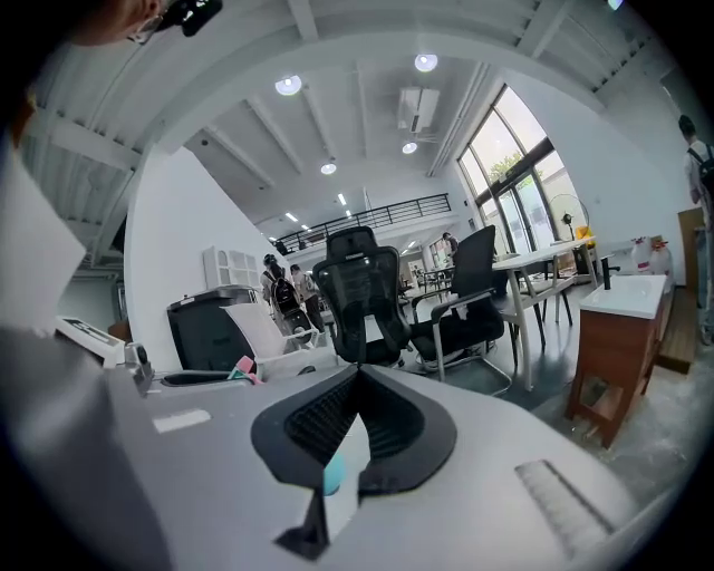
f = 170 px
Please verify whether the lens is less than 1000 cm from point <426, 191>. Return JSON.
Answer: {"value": true}
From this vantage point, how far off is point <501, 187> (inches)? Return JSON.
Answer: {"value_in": 123.5}
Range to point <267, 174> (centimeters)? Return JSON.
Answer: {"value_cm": 533.9}
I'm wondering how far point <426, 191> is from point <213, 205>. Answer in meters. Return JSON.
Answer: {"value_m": 6.439}
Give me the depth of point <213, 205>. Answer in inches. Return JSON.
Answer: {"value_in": 87.2}
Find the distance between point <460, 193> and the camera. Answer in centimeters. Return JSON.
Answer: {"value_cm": 452.6}
